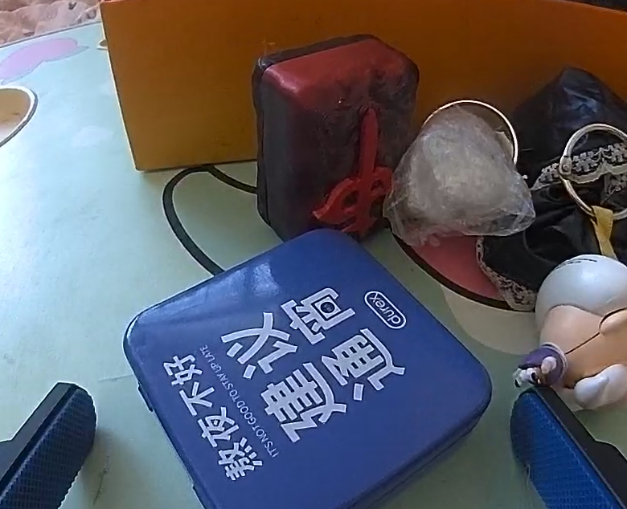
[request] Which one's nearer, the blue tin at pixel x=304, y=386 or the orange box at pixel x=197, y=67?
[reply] the blue tin
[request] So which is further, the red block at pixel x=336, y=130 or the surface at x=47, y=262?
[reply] the surface at x=47, y=262
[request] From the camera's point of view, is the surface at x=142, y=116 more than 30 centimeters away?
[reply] no
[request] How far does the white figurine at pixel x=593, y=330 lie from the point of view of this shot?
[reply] 10.5 centimeters
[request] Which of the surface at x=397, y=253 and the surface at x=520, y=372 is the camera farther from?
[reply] the surface at x=397, y=253
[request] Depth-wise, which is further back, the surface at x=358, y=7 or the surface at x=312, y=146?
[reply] the surface at x=358, y=7
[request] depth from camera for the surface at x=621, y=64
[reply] 16.5 centimeters
